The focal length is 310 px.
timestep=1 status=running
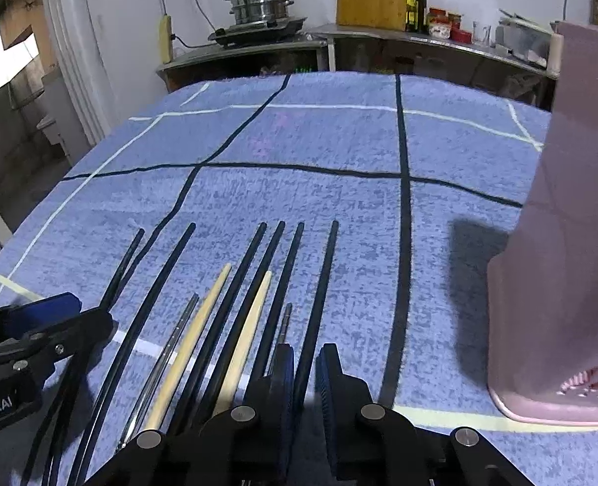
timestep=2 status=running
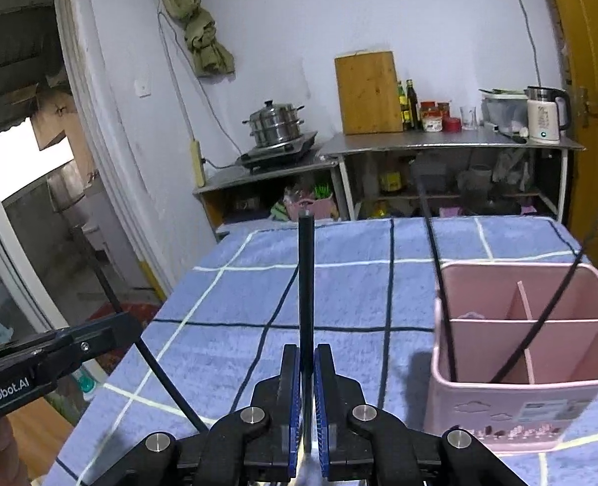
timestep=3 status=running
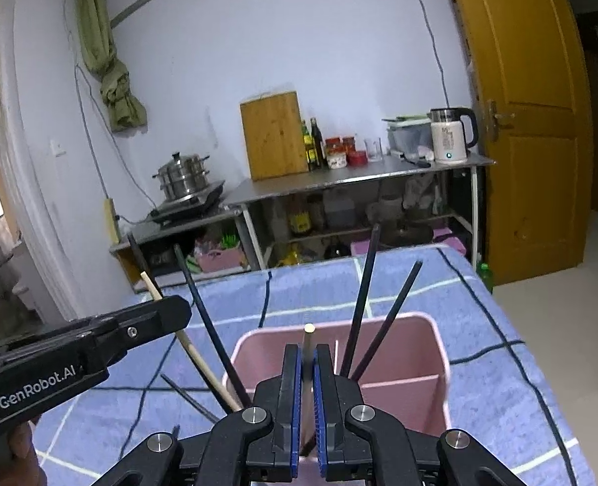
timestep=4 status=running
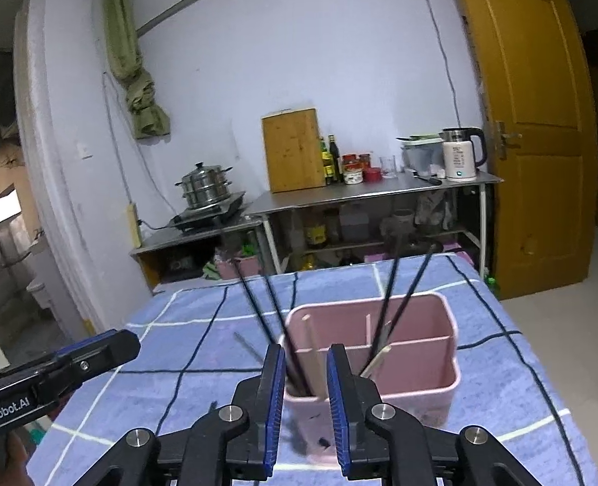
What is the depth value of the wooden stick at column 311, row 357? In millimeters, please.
~256 millimeters.
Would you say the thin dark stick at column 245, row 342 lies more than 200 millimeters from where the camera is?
Yes.
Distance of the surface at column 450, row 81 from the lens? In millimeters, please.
~1401 millimeters.
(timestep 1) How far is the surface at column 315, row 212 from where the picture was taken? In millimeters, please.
~191 millimeters.
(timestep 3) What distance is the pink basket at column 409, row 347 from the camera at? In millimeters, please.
~212 millimeters.
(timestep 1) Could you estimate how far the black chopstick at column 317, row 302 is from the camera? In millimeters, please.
~143 millimeters.
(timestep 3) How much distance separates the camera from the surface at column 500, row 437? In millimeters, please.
~195 millimeters.
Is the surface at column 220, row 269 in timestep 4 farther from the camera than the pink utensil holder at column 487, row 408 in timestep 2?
Yes.
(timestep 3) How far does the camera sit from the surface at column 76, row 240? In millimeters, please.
~1115 millimeters.
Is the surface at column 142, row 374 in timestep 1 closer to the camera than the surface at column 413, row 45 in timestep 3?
Yes.
